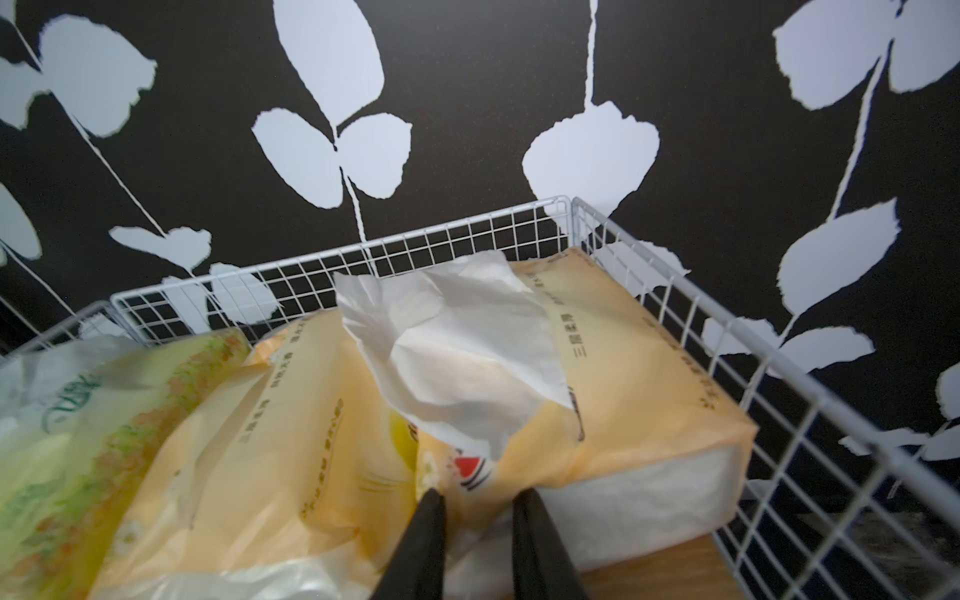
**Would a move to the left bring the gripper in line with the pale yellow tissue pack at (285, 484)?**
yep

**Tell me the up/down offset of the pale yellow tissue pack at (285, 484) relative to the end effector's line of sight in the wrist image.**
0.4 centimeters up

